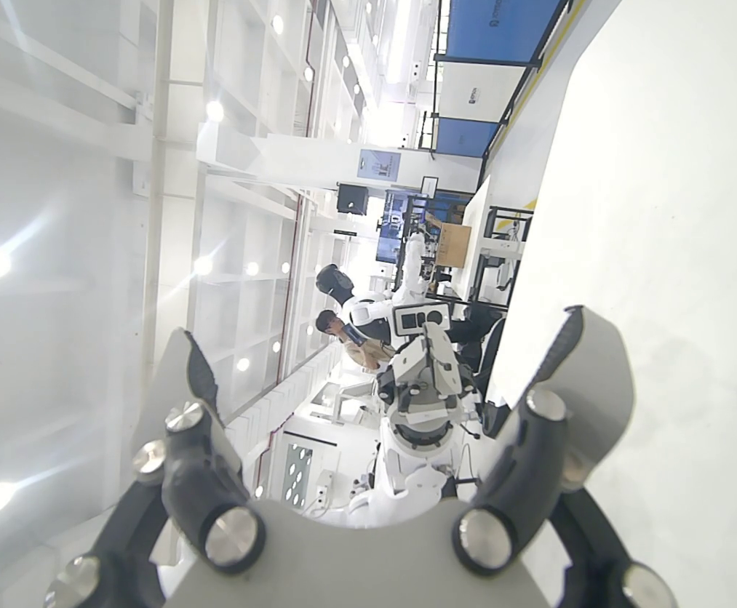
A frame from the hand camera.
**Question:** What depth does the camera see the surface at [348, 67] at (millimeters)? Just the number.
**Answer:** 6977

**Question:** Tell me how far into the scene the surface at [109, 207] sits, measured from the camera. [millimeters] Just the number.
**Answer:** 3722

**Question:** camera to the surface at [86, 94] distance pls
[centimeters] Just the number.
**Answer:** 333.2

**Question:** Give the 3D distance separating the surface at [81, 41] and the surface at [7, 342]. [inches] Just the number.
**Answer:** 114.4

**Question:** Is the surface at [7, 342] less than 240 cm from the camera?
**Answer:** No

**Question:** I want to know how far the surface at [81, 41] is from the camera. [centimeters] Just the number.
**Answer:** 314.5

